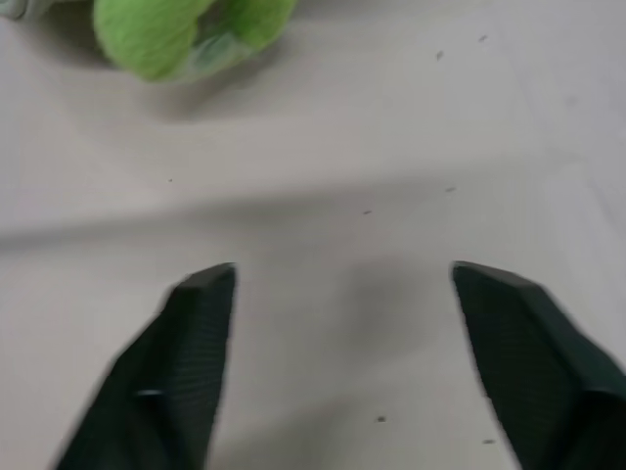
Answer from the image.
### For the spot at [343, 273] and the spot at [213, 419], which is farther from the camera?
the spot at [343, 273]

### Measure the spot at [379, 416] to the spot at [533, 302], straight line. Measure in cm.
about 6.9 cm

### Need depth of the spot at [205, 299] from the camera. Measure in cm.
about 7.8 cm

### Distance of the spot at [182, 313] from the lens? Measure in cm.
about 7.1 cm

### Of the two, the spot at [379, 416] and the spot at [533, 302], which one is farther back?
the spot at [379, 416]

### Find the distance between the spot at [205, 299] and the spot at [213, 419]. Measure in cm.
about 2.5 cm

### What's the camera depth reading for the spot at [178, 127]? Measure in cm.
about 13.6 cm

